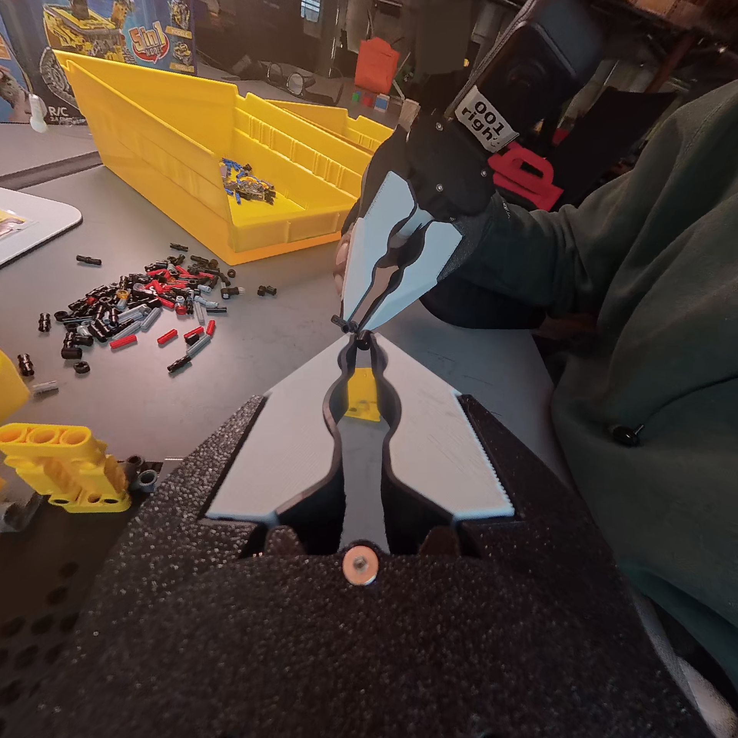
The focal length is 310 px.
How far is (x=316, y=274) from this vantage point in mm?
354

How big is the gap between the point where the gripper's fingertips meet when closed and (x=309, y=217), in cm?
24.1

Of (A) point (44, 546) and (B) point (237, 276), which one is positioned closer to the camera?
(A) point (44, 546)

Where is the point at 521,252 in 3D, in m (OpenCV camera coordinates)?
(0.158, -0.120, 0.320)

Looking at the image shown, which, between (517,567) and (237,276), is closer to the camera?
(517,567)

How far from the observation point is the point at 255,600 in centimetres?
4.8

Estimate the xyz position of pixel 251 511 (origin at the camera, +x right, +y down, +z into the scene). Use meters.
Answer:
(-0.024, 0.030, 0.064)

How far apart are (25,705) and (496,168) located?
1.256 meters

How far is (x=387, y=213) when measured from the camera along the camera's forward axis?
0.194 m

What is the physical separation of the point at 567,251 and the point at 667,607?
302 mm

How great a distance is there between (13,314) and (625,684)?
13.31 inches

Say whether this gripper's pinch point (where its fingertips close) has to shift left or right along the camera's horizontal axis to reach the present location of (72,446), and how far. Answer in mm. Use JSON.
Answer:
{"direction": "left", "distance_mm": 91}

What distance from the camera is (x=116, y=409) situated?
0.188m

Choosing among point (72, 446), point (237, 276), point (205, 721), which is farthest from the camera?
point (237, 276)

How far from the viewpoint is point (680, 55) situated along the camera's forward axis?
413.9 cm

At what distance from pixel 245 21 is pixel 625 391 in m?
1.112

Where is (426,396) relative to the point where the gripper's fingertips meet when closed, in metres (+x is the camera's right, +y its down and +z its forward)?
(0.018, 0.023, -0.056)

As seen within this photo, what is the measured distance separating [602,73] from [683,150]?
656.3cm

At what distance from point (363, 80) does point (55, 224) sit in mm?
3094

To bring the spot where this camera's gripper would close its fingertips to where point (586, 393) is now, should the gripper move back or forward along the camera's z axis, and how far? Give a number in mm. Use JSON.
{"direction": "forward", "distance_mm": 108}

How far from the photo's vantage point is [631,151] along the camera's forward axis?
2.941 feet

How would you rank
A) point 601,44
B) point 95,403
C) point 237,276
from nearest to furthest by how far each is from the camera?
point 601,44 < point 95,403 < point 237,276

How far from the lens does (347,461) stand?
20.4 cm

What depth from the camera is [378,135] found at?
1.903ft

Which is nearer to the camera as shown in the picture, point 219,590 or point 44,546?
point 219,590

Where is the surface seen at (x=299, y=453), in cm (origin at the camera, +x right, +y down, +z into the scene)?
(-1.7, 2.1, 7.7)

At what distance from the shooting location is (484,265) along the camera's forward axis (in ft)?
1.077
